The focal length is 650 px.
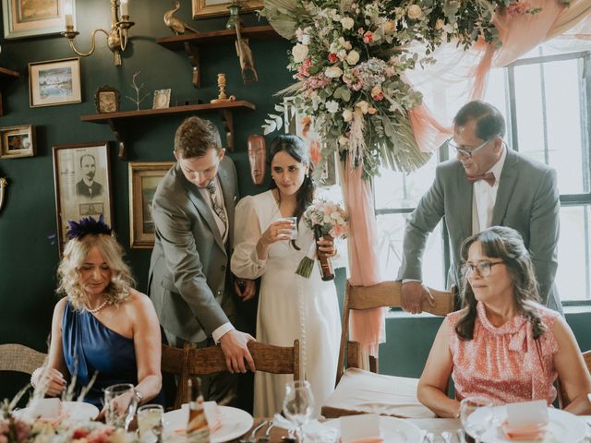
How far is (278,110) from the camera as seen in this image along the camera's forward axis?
327 centimetres

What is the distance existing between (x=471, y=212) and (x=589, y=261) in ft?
3.16

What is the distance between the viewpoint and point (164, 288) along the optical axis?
3.38 meters

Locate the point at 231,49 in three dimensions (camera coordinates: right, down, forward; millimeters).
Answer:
(-362, -971, 3660)

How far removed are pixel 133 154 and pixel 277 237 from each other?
1.19 m

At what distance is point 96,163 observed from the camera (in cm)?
390

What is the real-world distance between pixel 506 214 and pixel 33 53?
2.96m

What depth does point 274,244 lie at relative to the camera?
132 inches

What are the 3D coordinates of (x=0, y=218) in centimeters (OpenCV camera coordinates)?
(-186, -2, 410)

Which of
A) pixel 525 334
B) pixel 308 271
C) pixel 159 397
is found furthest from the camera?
pixel 308 271

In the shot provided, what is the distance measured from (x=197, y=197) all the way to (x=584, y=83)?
2150 millimetres

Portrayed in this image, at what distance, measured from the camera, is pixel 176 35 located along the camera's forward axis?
142 inches

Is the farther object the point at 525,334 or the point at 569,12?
the point at 569,12

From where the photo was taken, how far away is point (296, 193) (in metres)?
3.39

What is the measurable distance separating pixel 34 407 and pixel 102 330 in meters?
1.14

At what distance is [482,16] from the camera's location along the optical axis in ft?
9.14

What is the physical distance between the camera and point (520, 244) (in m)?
2.35

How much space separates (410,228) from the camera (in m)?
3.30

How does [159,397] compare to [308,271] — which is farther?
[308,271]

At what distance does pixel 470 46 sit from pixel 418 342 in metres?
1.64

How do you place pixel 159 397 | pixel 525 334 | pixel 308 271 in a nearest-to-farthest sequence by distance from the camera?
pixel 525 334 → pixel 159 397 → pixel 308 271

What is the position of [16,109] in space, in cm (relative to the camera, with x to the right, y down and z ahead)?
(-174, -70, 405)

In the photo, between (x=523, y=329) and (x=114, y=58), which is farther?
(x=114, y=58)
